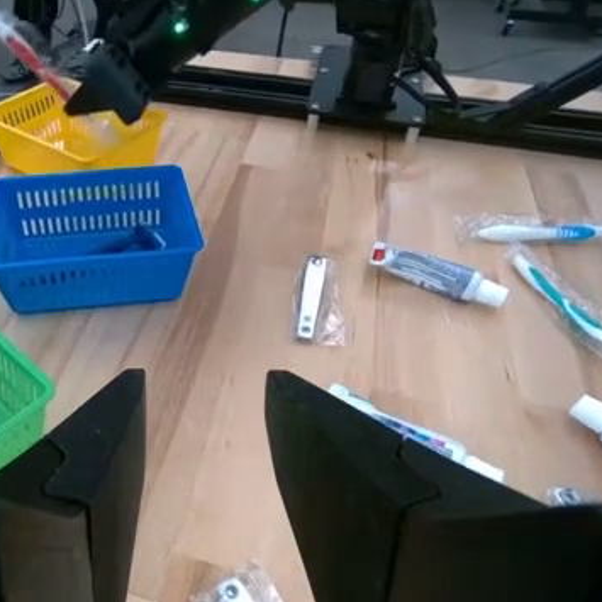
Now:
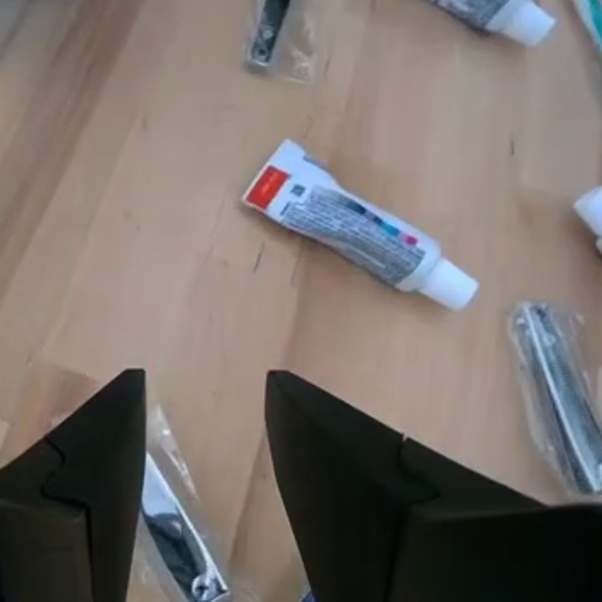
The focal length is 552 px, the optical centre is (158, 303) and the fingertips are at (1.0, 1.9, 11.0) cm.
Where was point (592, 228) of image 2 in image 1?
[591, 427]
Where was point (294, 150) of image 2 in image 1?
[341, 390]
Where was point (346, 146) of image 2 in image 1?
[379, 384]
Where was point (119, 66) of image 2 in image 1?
[210, 345]
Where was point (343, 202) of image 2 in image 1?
[383, 421]
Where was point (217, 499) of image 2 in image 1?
out of view
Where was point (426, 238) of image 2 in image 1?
[452, 441]
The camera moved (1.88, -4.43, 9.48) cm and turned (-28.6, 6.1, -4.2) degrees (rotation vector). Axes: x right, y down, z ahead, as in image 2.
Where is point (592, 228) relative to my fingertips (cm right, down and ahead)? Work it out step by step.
In image 1: (591, 427)
Lens distortion: small
Corrected for the turn = (591, 427) rotated by (28.6, -6.1, 4.2) degrees = (504, 174)
Parallax in x = 504 − 592 = -88 px
Pixels from centre = 504 − 158 = 346 px
Depth = (focal length × move right − pixels from centre × move ahead) ÷ parallax = (552 × 1.88 − 346 × 9.48) ÷ (-88) = (1037.76 − 3280.08) ÷ (-88) = -2242.32 ÷ (-88) = 25.5 cm
Right of the camera ≈ 20.4 cm
Down from the camera ≈ -3.5 cm
From the fingertips = (right, down, depth) − fingertips = (20.4, -3.5, 25.5) − (1.0, 1.9, 11.0) = (19.4, -5.4, 14.5) cm
Between the fingers? no
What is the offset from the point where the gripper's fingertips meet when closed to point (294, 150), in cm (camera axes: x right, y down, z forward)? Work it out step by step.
In image 1: (341, 390)
Lens distortion: small, but the shift is too small to rely on once the turn is undone
Estimated depth ≈ 24.2 cm
Right of the camera = (x − centre x) × depth ÷ focal length = (294 − 158) × 24.2 ÷ 552 = 6.0 cm
Down from the camera = (y − centre y) × depth ÷ focal length = (150 − 303) × 24.2 ÷ 552 = -6.7 cm
From the fingertips = (right, down, depth) − fingertips = (6.0, -6.7, 24.2) − (1.0, 1.9, 11.0) = (5.0, -8.6, 13.2) cm
Between the fingers? no
